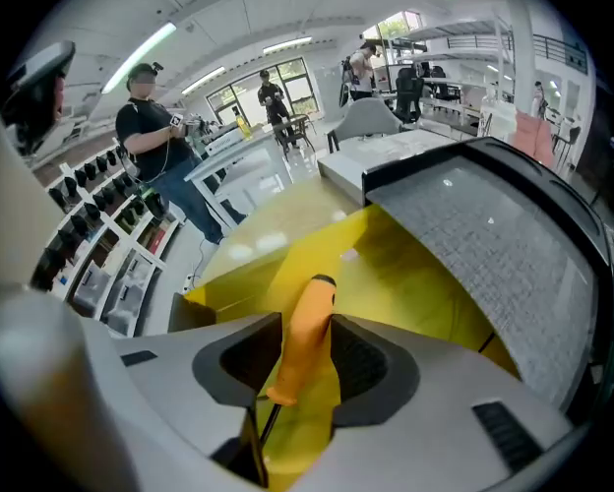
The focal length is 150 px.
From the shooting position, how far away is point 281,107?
2.023 meters

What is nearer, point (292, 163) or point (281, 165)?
point (281, 165)

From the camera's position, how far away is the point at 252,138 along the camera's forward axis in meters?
0.700

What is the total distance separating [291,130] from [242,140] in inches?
90.70

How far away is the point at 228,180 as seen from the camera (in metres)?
0.963

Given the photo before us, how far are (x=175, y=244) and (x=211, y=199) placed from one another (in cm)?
198.8

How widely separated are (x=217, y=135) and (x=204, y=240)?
146.7cm

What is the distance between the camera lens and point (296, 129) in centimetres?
257.0

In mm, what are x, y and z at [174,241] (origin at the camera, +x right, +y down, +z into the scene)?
(-2317, -67, 2114)

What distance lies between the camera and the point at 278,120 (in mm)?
2192

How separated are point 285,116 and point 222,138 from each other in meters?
2.124

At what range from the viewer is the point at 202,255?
1.651 m

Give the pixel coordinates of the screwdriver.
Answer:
(305, 321)

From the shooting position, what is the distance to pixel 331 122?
3990 millimetres

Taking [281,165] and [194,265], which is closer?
[281,165]

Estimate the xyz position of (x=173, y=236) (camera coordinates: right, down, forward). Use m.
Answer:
(-2.478, -0.162, 2.233)

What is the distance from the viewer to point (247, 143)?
675mm
